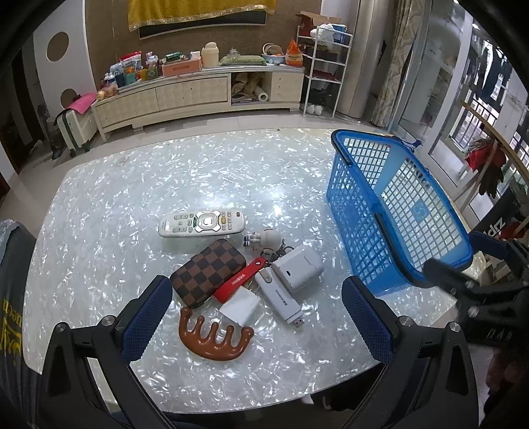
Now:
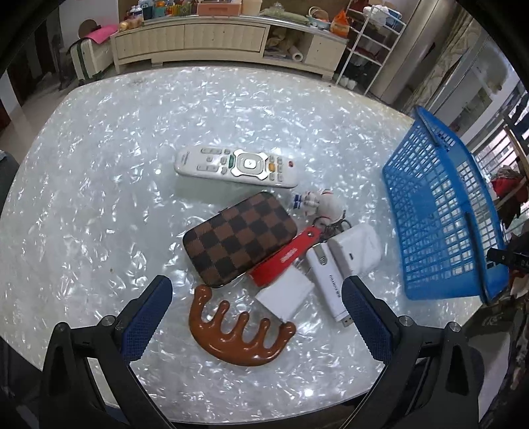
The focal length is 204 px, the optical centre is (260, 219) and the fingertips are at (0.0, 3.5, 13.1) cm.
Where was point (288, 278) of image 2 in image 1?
[238, 295]
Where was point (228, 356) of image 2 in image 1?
[208, 354]
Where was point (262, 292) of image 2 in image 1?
[223, 307]
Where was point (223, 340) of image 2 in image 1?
[202, 343]
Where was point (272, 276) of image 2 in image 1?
[227, 295]
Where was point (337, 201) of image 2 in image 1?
[275, 234]
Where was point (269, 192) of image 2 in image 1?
[224, 238]
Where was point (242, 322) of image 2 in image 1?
[214, 329]
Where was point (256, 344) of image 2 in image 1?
[225, 344]
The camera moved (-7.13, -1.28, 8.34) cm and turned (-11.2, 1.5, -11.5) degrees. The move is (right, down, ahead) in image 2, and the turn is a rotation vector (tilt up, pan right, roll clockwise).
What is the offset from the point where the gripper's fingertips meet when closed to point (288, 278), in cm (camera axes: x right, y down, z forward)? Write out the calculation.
In image 1: (238, 295)
Lens distortion: small
Without the rotation = (238, 295) rotated by (11.2, -1.5, 11.5) degrees = (224, 247)
Parallax in x = 224 - 288 = -64 px
Pixels from centre = 224 - 260 = -36 px
Depth = (focal length * move right - pixels from centre * move ahead) / parallax = (204 * (-7.13) - (-36) * 8.34) / (-64) = (-1454.52 - (-300.24)) / (-64) = -1154.28 / (-64) = 18.0 cm
Right of the camera ≈ 2.6 cm
Down from the camera ≈ 5.4 cm
Offset = (right, down, depth) - fingertips = (2.6, 5.4, 18.0) - (0.0, 3.5, 13.1) = (2.6, 1.9, 4.9) cm
If I closed now, would that point be between the fingertips? no
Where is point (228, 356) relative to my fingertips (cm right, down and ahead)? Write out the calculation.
In image 1: (208, 354)
Lens distortion: too large to triangulate
Depth by eye ≈ 14.5 cm
Right of the camera ≈ -2.7 cm
Down from the camera ≈ 11.8 cm
Offset = (right, down, depth) - fingertips = (-2.7, 11.8, 14.5) - (0.0, 3.5, 13.1) = (-2.7, 8.3, 1.4) cm
If I closed now, would that point be between the fingertips? no
